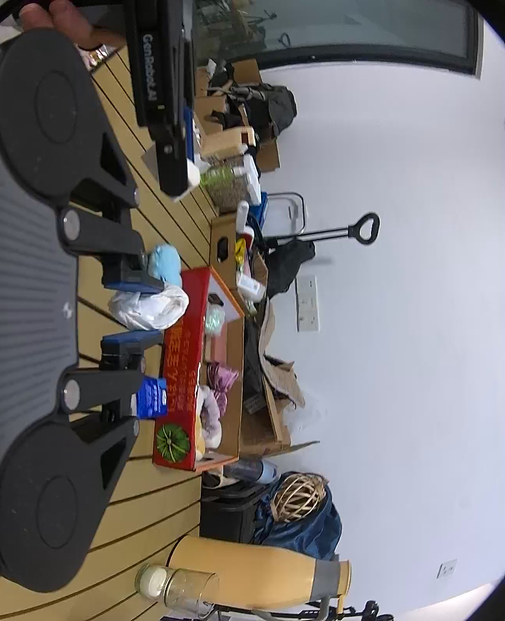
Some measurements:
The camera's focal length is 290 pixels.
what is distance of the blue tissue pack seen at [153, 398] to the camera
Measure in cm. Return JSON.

{"answer_cm": 36.3}

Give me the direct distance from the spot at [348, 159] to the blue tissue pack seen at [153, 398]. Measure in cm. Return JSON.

{"answer_cm": 165.8}

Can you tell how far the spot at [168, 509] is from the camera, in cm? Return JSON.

{"answer_cm": 39.7}

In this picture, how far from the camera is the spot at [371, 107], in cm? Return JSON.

{"answer_cm": 146.7}

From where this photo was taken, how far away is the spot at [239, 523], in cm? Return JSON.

{"answer_cm": 63.2}

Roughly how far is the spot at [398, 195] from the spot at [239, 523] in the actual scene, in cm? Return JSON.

{"answer_cm": 159.8}

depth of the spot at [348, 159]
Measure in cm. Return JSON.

{"answer_cm": 140.3}

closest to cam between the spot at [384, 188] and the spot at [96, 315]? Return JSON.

{"answer": "spot at [96, 315]"}

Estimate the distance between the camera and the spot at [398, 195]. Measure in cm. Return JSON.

{"answer_cm": 123.3}

